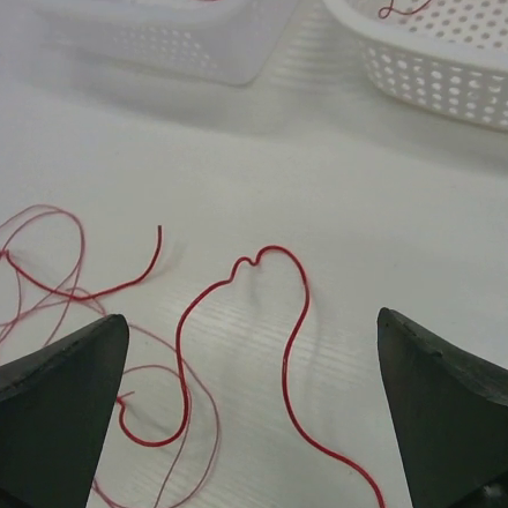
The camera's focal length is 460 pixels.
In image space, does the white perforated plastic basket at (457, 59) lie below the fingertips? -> no
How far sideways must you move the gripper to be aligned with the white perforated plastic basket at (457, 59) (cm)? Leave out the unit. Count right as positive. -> +10.6
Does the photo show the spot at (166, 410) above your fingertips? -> no
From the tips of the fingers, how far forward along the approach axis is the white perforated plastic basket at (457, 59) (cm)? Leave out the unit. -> 15.3
